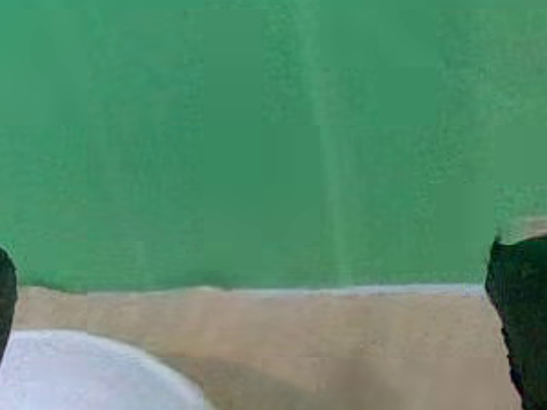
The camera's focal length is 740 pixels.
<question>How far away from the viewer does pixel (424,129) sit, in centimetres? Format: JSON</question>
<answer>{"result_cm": 25}</answer>
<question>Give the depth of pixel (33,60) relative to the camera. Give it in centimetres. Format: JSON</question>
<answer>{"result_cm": 26}</answer>
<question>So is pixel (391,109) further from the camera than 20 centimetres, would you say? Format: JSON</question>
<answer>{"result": true}</answer>
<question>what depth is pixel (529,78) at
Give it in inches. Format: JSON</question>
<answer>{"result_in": 9}</answer>
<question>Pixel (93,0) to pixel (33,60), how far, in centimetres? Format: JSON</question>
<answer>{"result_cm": 4}</answer>
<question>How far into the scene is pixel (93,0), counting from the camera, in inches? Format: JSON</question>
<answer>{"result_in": 10}</answer>
